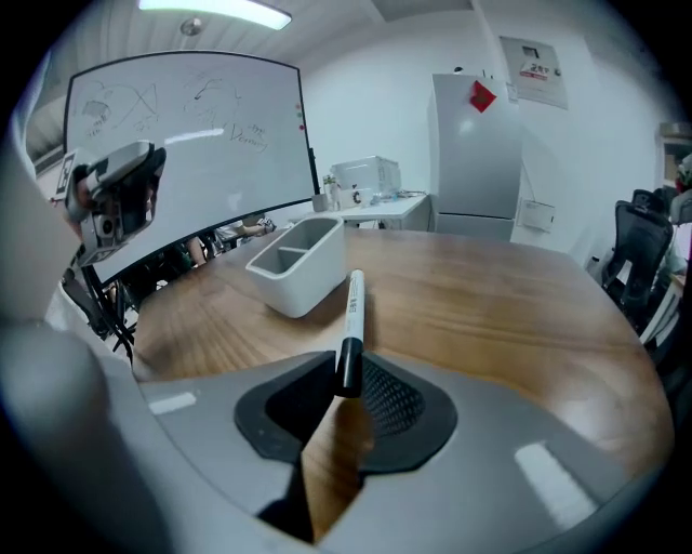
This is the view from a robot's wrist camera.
At which pixel can you see a pen holder, and how far away, in metres?
(295, 269), 0.161 meters
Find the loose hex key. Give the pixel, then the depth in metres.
I can't tell, because I don't see any loose hex key.
